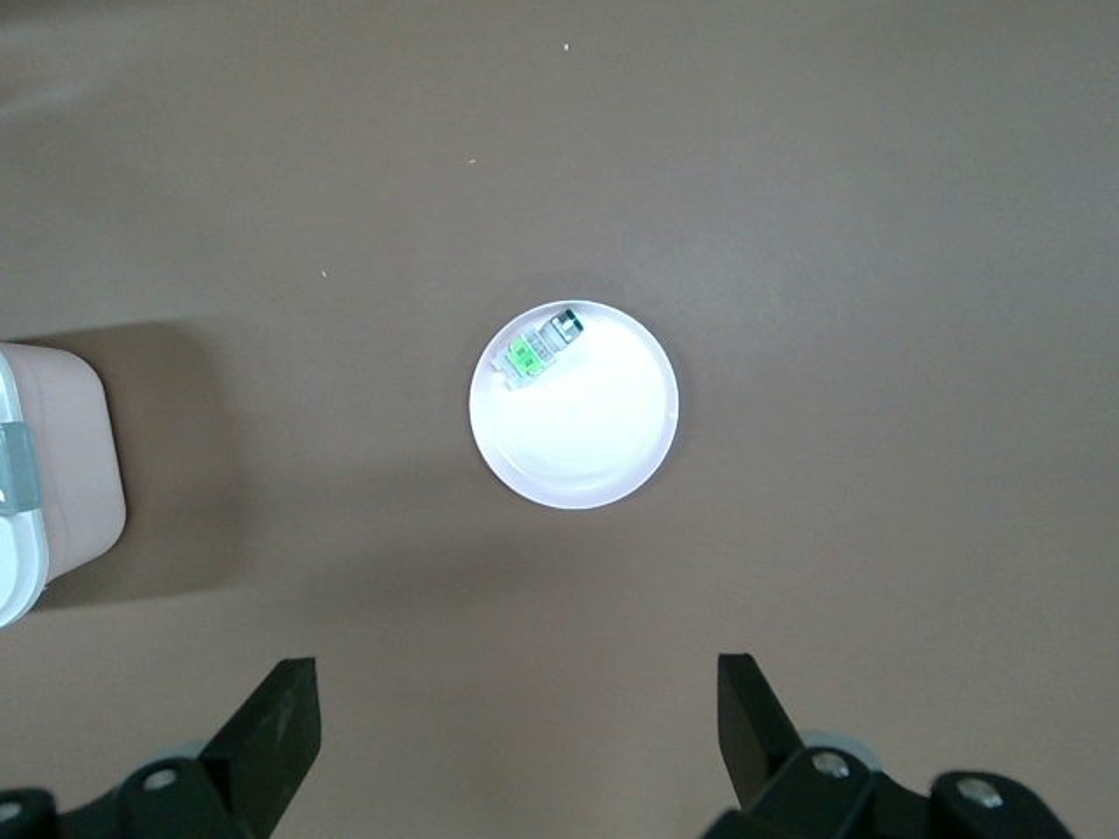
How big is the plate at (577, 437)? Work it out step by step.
Actual span: about 18.5 cm
Edges: (469, 404), (677, 404)
Span in the image = 677 - 469 = 208 px
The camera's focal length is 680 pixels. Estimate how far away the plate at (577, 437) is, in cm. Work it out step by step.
Distance = focal length * actual span / span in the image = 680 * 18.5 / 208 = 60.5 cm
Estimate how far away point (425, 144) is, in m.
0.602
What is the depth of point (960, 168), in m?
0.586
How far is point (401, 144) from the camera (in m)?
0.602
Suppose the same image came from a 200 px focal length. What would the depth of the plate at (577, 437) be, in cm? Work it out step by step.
Distance = focal length * actual span / span in the image = 200 * 18.5 / 208 = 17.8 cm
